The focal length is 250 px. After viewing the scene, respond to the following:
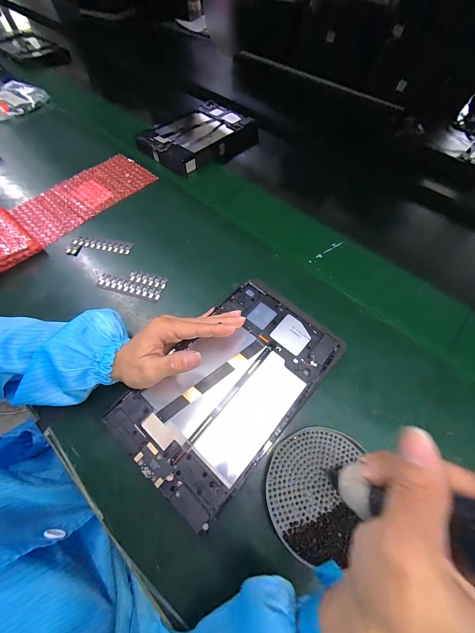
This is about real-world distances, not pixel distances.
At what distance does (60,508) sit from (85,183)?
0.521m

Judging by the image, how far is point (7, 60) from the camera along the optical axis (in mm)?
830

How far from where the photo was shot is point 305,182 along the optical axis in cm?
95.1

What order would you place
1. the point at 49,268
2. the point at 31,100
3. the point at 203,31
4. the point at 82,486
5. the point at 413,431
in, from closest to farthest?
the point at 413,431, the point at 82,486, the point at 49,268, the point at 31,100, the point at 203,31

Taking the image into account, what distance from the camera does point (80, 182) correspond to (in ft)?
1.549

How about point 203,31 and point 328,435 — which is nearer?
point 328,435

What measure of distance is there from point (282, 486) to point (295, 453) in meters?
0.033

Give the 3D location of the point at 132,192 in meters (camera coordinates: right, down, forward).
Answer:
(-0.198, -0.234, 0.468)

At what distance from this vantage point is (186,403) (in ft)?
0.893

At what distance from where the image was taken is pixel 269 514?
24.2 cm

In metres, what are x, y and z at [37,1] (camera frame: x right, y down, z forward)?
(-1.267, -1.999, 1.571)

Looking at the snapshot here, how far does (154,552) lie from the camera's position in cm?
23.1

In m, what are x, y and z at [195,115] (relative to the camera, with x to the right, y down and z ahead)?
(-0.100, -0.478, 0.587)

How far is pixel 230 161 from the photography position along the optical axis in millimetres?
568

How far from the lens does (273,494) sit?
0.249m

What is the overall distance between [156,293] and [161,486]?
0.236m

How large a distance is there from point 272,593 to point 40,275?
1.519 ft

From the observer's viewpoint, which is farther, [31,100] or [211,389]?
[31,100]

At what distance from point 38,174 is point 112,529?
0.844 meters

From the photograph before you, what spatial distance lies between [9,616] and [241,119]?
826mm

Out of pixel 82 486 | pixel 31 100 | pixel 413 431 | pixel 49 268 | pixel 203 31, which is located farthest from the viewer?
pixel 203 31

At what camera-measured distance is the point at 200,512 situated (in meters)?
0.225

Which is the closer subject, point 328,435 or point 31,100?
point 328,435
